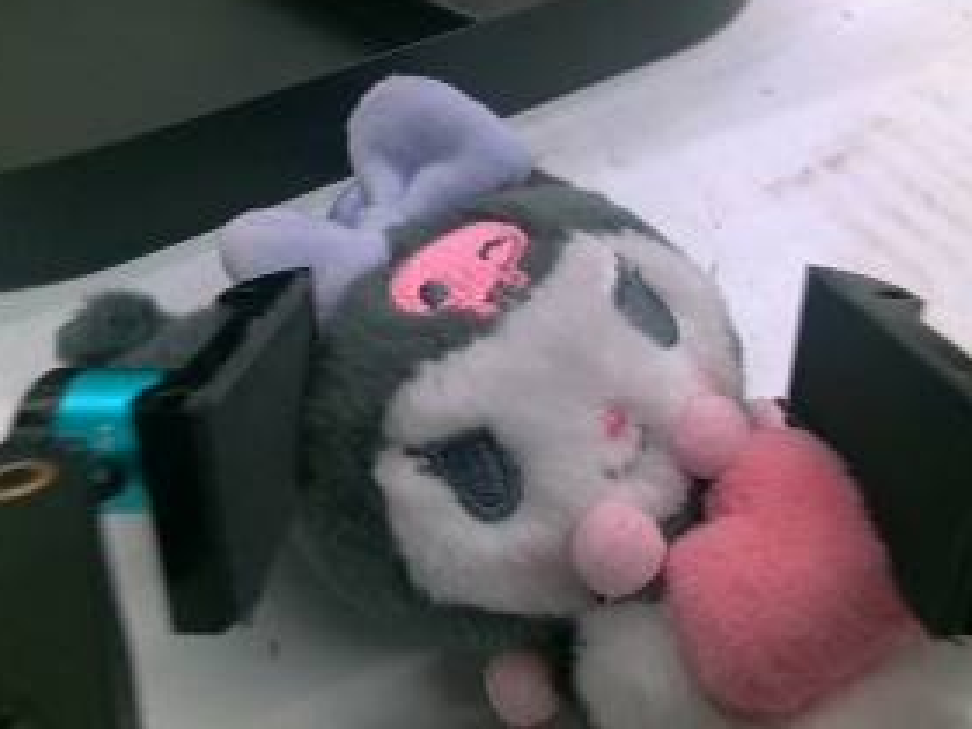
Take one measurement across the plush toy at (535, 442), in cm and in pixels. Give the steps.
True size ~ 5.9 cm
Endpoints: (336, 584), (723, 308)
Size in the image = sqrt((723 - 336)**2 + (584 - 308)**2) = 475 px
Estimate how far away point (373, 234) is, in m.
0.101
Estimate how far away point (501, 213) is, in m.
0.100
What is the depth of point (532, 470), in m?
0.087
